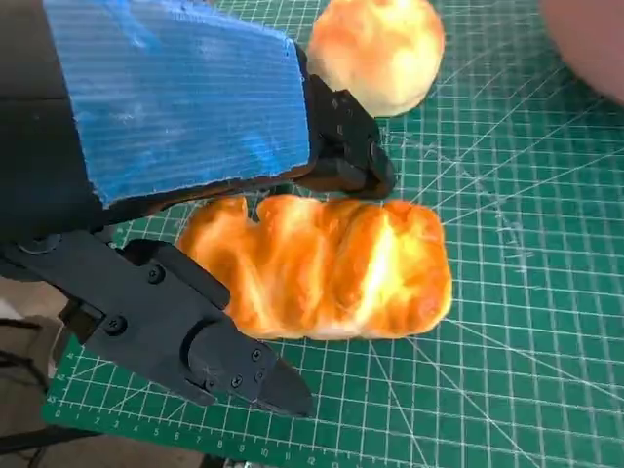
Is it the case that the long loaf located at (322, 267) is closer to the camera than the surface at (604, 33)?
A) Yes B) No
A

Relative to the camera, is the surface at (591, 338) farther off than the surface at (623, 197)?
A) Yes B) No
B

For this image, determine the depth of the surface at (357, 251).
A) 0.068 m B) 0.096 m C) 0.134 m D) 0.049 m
C

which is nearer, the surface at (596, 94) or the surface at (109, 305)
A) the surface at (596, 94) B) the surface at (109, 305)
B

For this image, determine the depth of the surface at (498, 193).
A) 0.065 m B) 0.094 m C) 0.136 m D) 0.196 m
D

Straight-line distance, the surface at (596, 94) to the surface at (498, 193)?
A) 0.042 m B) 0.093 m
B

